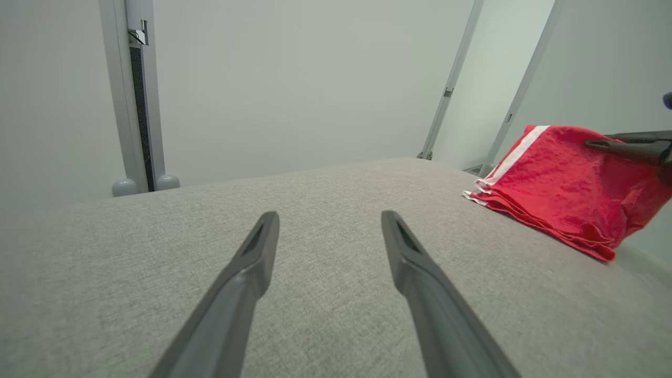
Question: What's the camera depth reading for pixel <296, 83> in millimetres? Use a full sentence.
Answer: Judging by eye, pixel <296, 83> is 601 millimeters from the camera.

Question: I need to know which of pixel <511, 298> and pixel <431, 125> is farther from the camera. Use a full sentence.
Answer: Ranking pixel <511, 298> and pixel <431, 125> by depth, the farther comes out as pixel <431, 125>.

Question: Could you work out the distance between pixel <431, 125> and pixel <296, 83> in millimetres? Use a full sentence.
Answer: The distance from pixel <431, 125> to pixel <296, 83> is 698 millimeters.

Question: From this vantage point, how far off is pixel <539, 351> in millimetres? Use a full sentence.
Answer: Pixel <539, 351> lies at roughly 134 millimeters from the camera.

Question: How much depth separates pixel <96, 294> from pixel <474, 92> in millimetres? Use a full sentence.
Answer: Along the viewing axis, pixel <474, 92> lies beyond pixel <96, 294> by 1067 millimeters.

